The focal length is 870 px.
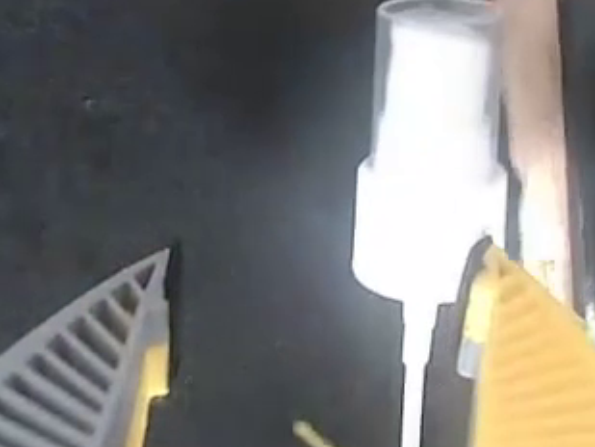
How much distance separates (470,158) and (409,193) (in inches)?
0.40

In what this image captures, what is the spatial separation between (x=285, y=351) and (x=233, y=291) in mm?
15

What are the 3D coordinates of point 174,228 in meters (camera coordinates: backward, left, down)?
(-0.155, 0.022, 0.001)

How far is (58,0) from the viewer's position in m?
0.14

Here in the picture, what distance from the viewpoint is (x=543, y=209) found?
142 mm

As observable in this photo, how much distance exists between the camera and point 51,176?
15.3cm

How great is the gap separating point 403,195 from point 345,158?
0.02 metres

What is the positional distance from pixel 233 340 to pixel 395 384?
0.099 feet

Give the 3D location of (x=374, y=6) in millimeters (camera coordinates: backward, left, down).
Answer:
(-132, -12, -33)

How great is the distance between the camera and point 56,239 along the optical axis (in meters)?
0.16

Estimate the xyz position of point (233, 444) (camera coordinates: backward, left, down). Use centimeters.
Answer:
(-16.9, 1.2, 4.2)

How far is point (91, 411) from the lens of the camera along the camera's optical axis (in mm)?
101

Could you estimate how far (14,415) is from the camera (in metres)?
0.10

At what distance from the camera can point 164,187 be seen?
0.499 feet

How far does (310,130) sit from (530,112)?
0.04m

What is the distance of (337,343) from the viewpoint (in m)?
0.16

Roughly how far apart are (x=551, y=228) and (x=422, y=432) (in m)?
0.04

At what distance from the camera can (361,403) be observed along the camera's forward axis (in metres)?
0.16
